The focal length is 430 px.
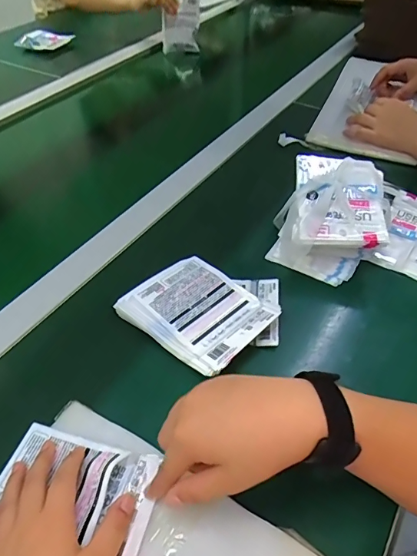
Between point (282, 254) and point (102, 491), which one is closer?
point (102, 491)

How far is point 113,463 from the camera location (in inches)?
13.95

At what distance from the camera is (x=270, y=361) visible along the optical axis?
0.457 meters

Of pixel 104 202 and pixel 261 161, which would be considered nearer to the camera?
pixel 261 161

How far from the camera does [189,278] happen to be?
0.509 metres

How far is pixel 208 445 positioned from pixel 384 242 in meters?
0.327

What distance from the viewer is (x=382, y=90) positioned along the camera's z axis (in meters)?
0.841

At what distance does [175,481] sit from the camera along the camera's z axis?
317 mm

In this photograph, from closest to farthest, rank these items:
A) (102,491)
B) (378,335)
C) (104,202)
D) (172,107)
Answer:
(102,491), (378,335), (172,107), (104,202)

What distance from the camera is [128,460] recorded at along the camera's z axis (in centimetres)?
36.4

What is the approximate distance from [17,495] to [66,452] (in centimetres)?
5.6

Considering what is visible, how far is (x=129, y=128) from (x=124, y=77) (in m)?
0.256

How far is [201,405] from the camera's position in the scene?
30.7 cm

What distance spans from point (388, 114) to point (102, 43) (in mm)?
908

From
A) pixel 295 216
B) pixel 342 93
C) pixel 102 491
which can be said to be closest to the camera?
pixel 102 491

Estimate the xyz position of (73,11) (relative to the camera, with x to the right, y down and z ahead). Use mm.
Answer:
(-373, -735, 1212)

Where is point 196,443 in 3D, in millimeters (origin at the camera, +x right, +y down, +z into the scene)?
(-8, 113, 293)

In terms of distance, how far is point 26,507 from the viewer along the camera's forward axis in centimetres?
31.7

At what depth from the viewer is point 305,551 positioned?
32.3 centimetres

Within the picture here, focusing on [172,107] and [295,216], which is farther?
[172,107]

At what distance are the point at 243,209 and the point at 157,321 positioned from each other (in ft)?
1.615

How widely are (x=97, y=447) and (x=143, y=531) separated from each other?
0.273ft

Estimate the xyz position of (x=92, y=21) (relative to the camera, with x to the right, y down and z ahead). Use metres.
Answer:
(-0.322, -0.709, 1.218)
